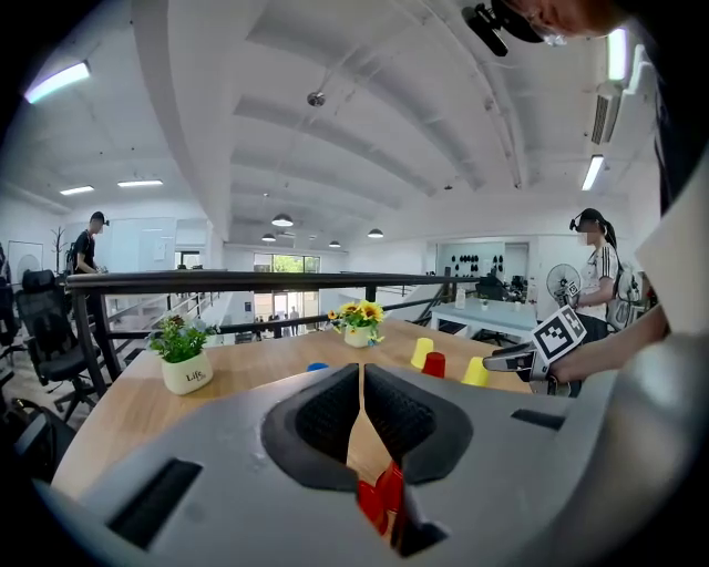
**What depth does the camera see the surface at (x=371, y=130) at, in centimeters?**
249.8 centimeters

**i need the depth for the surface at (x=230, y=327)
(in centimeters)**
59.8 centimeters

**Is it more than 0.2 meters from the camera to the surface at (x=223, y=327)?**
yes

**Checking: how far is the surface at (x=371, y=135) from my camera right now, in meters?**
2.655 meters

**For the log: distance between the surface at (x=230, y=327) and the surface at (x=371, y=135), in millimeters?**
3812 millimeters

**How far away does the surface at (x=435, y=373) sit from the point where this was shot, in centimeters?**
35.9 centimeters

